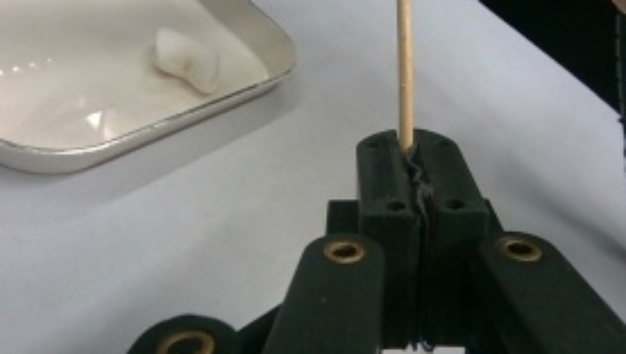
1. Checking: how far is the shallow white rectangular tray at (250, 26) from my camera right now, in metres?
0.257 metres
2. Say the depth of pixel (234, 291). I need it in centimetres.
17.1 centimetres
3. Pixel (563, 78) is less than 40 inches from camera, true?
Yes
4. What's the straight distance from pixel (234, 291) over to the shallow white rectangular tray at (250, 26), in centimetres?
14.6 centimetres
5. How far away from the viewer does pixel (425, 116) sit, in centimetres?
30.1 centimetres
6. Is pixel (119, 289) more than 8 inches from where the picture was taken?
No
